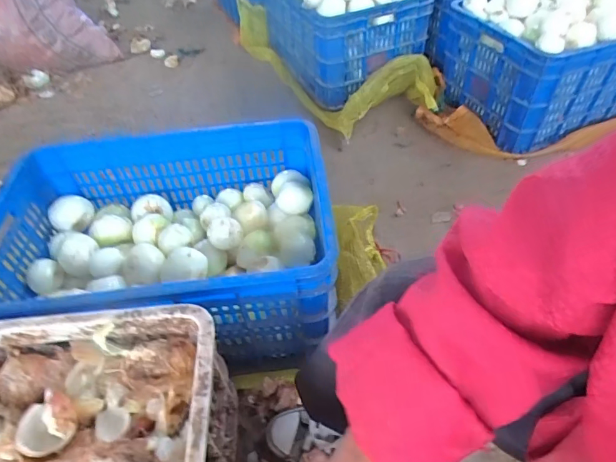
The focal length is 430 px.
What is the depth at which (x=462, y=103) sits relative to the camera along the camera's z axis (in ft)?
3.264

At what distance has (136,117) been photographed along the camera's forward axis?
1.092 m

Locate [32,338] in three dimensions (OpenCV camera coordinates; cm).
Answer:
(-30.3, 11.8, 47.1)

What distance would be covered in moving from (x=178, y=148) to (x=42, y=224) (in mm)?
244

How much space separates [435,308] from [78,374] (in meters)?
0.402

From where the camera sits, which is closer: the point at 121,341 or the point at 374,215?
the point at 121,341

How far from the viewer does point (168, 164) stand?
726mm

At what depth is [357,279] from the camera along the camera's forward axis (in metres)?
0.764

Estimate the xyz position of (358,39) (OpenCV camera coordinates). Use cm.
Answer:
(11.2, -42.4, 94.4)

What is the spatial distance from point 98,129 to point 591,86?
110.8cm

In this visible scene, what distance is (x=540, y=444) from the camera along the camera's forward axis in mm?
315

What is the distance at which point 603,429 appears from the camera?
0.217 meters

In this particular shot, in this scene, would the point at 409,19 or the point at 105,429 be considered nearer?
the point at 105,429

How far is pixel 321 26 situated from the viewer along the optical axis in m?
0.888

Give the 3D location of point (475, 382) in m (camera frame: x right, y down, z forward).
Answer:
(0.100, 0.090, 0.254)

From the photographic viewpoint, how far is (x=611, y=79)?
0.860 m

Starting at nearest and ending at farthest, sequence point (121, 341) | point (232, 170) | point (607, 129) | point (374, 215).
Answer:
point (121, 341) < point (232, 170) < point (374, 215) < point (607, 129)

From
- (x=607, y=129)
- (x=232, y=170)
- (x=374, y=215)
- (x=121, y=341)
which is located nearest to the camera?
(x=121, y=341)

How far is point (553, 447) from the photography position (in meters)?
0.308

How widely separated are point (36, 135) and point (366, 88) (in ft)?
2.514

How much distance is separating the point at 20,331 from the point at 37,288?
0.691 ft

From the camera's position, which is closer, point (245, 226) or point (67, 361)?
point (67, 361)

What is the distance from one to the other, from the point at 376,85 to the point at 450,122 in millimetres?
195
